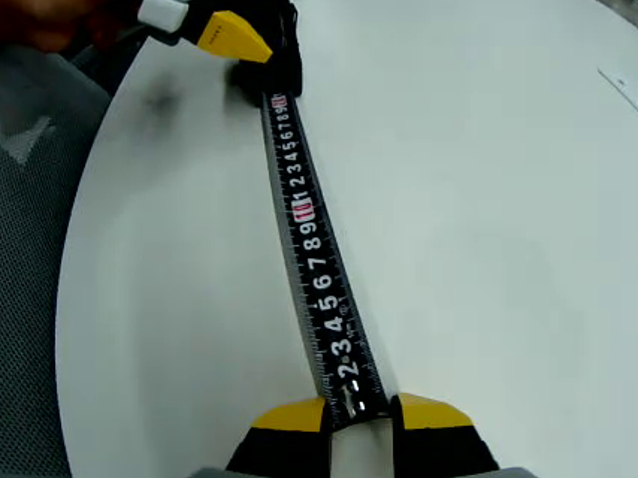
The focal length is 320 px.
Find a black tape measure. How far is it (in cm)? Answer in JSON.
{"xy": [333, 335], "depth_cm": 12.7}
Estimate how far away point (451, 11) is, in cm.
31.3
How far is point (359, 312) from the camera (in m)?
0.145
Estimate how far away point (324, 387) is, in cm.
11.4
